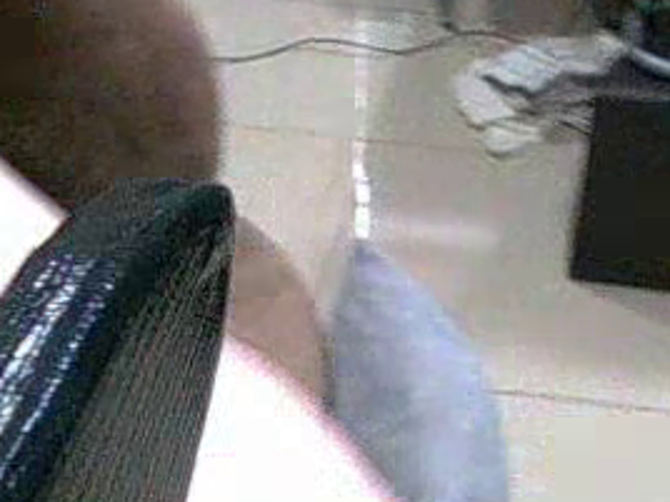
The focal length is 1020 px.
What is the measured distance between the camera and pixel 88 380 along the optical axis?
7.1 cm

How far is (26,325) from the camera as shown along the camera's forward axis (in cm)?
7.4

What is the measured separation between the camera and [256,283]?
0.863 m

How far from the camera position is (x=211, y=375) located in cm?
10.1

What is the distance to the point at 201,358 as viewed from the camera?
3.80 inches

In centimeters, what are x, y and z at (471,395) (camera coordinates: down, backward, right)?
(10.8, -77.5, 10.3)

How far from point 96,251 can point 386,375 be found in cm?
69.5

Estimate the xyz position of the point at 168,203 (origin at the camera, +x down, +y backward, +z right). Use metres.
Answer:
(-0.004, -0.090, -0.014)

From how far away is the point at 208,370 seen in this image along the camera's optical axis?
100 millimetres

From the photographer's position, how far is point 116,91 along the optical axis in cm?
84.0

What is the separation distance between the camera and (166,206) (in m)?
0.089

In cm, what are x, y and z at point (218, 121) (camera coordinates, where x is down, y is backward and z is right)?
(-11.5, -91.0, -10.1)

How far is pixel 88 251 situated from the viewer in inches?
3.18
